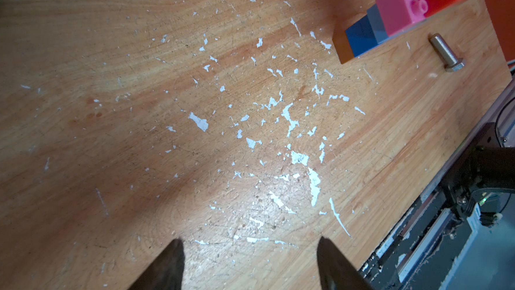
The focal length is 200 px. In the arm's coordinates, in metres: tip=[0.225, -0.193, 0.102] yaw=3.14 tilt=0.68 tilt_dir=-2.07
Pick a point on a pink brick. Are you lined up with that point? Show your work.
Pink brick: pixel (402, 10)
Spot straight below the gripper: (213, 208)
Offset right in the image ≈ 0.125 m
Offset up in the image ≈ 0.146 m
Image right, in the arm's axes = (cos(yaw), sin(yaw)) = (cos(3.14), sin(3.14)) = (-1.000, 0.002)
Image up, in the arm's axes = (-sin(yaw), cos(yaw)) = (-0.002, -1.000)
Move = offset right × image right + offset up × image up = 0.125 × (-1.000, 0.002) + 0.146 × (-0.002, -1.000) = (-0.125, -0.146) m
Goal = tip + move = (0.225, -0.193) + (-0.125, -0.146) = (0.100, -0.339) m
Distance to move = √((-0.125)² + (-0.146)²) = 0.192 m
Lined up (within 0.02 m)? 0.192 ≥ 0.02, so no
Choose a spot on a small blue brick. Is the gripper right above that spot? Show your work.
Small blue brick: pixel (360, 34)
Spot straight below the gripper: (213, 208)
Offset right in the image ≈ 0.150 m
Offset up in the image ≈ 0.167 m
Image right, in the arm's axes = (cos(yaw), sin(yaw)) = (cos(3.14), sin(3.14)) = (-1.000, 0.002)
Image up, in the arm's axes = (-sin(yaw), cos(yaw)) = (-0.002, -1.000)
Move = offset right × image right + offset up × image up = 0.150 × (-1.000, 0.002) + 0.167 × (-0.002, -1.000) = (-0.150, -0.167) m
Goal = tip + move = (0.225, -0.193) + (-0.150, -0.167) = (0.075, -0.360) m
Distance to move = √((-0.150)² + (-0.167)²) = 0.224 m
Lined up (within 0.02 m)? 0.224 ≥ 0.02, so no
